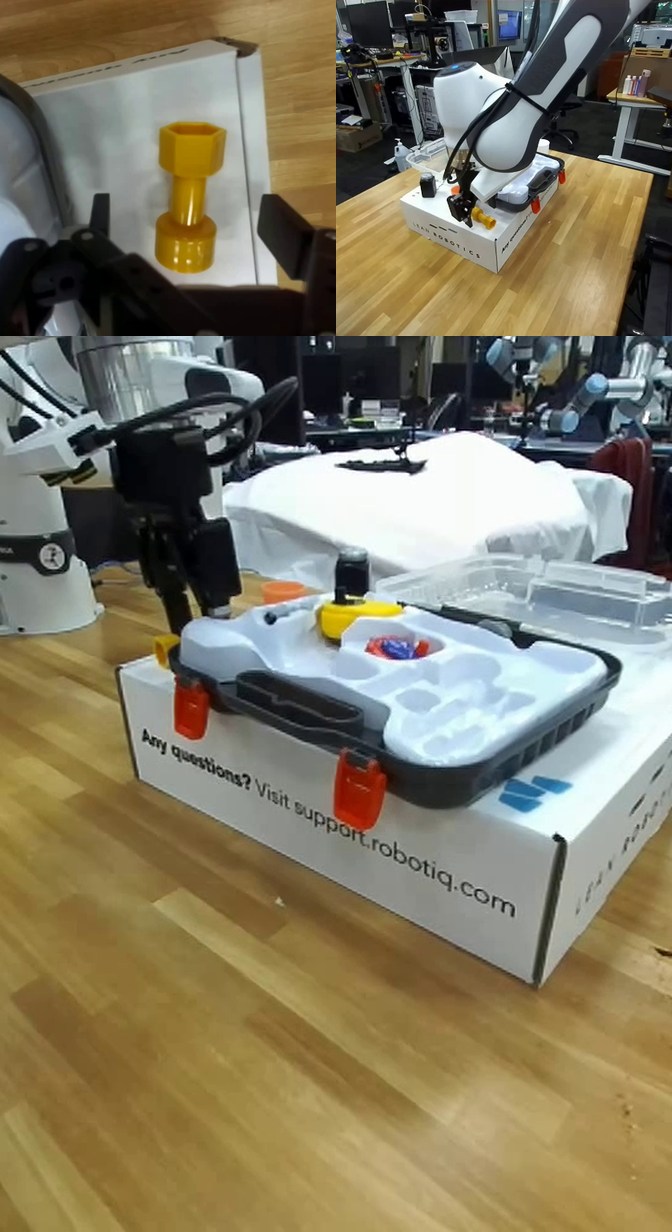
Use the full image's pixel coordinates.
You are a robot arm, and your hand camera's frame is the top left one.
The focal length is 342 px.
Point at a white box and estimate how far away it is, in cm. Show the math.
Location: (124, 111)
Edges: (66, 177), (268, 159)
Apparent size = √((268 - 66)² + (177 - 159)²) = 203 px
Physical size ≈ 10.2 cm
Distance = focal length · physical size / apparent size = 342 · 10.2 / 203 = 17.2 cm
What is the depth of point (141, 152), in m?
0.172
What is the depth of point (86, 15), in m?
0.260
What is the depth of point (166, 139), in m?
0.149
